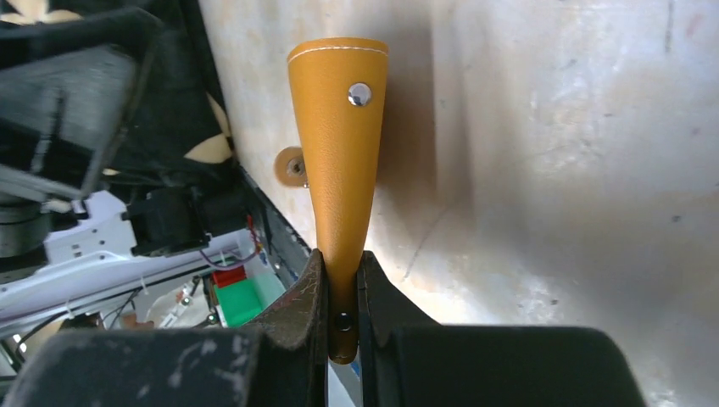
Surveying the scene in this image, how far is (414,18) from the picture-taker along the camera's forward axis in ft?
0.410

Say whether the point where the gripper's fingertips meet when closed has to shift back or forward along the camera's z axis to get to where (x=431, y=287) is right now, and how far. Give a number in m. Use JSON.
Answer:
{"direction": "forward", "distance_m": 0.020}

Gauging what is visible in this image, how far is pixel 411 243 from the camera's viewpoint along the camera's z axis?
17.3 centimetres

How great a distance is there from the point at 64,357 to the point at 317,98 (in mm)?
91

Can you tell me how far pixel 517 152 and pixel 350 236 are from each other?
0.055 m

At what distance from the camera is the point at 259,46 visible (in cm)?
29.2

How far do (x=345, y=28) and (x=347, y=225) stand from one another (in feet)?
0.336

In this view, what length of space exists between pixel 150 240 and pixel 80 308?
468 mm

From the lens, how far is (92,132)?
0.181m

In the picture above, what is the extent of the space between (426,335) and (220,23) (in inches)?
17.65

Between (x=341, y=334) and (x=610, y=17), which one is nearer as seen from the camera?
(x=610, y=17)

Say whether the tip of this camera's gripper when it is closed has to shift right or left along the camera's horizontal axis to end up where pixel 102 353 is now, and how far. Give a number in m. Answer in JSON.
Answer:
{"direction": "left", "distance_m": 0.019}

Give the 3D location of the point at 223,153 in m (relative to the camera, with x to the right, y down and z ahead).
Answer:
(-0.205, -0.079, 0.549)

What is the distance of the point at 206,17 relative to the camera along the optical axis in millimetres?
457

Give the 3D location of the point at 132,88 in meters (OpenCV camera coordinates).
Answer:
(-0.105, -0.054, 0.168)

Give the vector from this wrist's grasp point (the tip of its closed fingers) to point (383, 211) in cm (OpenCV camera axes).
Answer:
(1.6, -1.8, 3.9)

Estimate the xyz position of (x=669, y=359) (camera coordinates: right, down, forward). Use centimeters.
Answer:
(7.1, 3.6, 8.4)

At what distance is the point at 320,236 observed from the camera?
4.69 inches

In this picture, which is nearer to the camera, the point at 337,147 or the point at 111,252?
the point at 337,147

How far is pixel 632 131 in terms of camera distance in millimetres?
77

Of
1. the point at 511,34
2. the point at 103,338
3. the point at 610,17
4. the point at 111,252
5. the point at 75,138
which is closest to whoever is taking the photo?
the point at 103,338

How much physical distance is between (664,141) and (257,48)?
0.968 feet

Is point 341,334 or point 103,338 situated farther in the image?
point 341,334

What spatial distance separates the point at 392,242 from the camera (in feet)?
0.623

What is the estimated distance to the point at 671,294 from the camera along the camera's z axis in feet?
0.260

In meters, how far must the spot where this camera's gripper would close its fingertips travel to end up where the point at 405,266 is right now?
0.045

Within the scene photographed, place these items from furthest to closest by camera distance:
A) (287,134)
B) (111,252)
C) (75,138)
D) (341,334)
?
(111,252) > (287,134) > (75,138) > (341,334)
